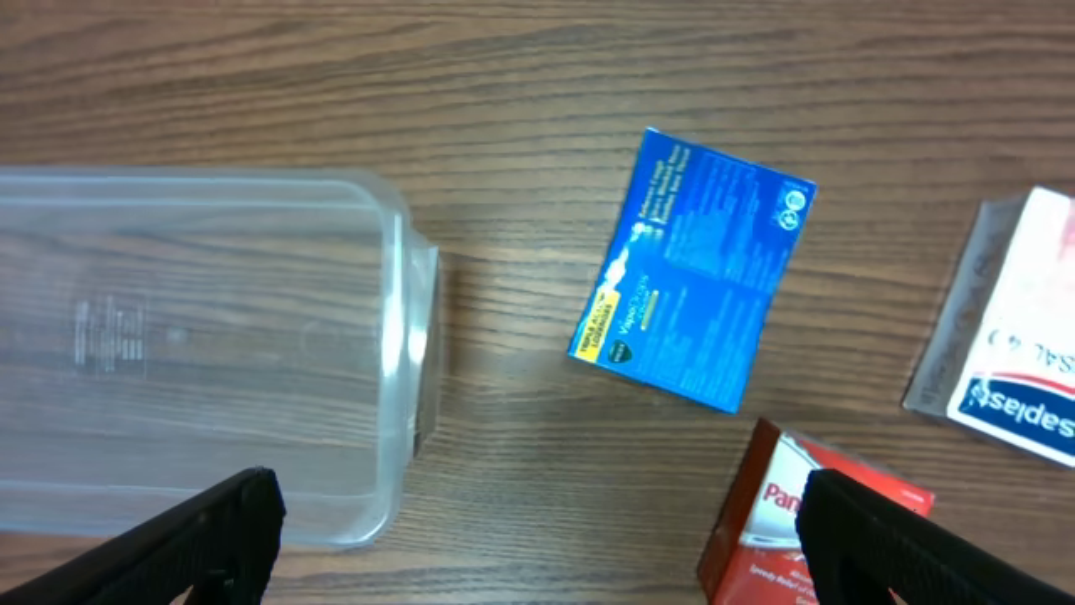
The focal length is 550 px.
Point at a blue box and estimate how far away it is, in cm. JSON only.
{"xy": [714, 209], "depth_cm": 24.8}
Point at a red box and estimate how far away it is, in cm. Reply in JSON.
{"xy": [751, 568], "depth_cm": 24.2}
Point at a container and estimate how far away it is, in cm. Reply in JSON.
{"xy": [219, 293], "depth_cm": 29.9}
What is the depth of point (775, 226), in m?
0.246
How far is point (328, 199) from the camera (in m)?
0.202
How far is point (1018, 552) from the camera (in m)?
0.262
